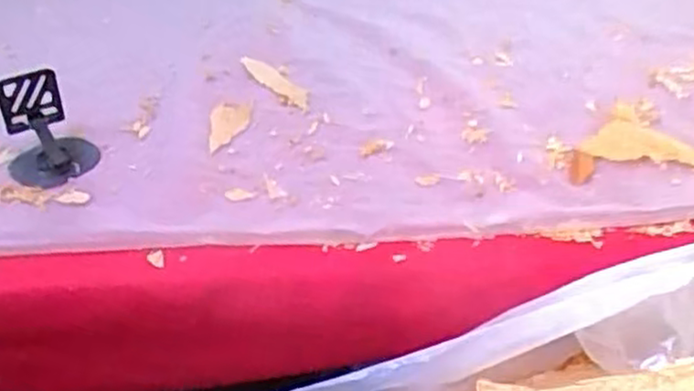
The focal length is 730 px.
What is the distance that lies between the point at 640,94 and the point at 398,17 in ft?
0.985

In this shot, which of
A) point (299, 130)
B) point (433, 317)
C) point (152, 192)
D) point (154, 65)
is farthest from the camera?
point (154, 65)

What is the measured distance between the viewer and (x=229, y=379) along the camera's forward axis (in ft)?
2.053

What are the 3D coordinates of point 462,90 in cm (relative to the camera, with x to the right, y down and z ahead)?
(12.5, -11.4, 79.9)

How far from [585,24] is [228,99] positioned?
1.478 ft

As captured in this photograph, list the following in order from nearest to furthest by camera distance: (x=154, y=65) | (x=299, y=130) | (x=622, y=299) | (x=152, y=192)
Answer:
1. (x=622, y=299)
2. (x=152, y=192)
3. (x=299, y=130)
4. (x=154, y=65)

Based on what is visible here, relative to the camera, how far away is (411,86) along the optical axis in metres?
0.802

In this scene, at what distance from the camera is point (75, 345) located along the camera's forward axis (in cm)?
61.8

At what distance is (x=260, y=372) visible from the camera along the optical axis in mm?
620

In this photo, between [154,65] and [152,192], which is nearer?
[152,192]

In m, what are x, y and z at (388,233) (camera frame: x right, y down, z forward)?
(0.035, 0.032, 0.616)

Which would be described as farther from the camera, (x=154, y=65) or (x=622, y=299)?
(x=154, y=65)

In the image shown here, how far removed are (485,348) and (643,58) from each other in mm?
491

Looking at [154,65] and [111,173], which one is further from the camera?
[154,65]

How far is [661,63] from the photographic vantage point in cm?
82.3

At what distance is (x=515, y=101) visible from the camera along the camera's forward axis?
787 millimetres

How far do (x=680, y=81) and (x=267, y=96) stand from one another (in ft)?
1.468

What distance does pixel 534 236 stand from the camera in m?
0.613

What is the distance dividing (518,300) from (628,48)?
0.435 metres

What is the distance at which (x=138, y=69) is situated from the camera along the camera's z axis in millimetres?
900

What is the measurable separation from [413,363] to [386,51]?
45.7 cm

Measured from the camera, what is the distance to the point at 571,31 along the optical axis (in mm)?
903

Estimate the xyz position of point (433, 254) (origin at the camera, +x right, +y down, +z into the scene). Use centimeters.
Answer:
(7.2, 4.9, 60.3)
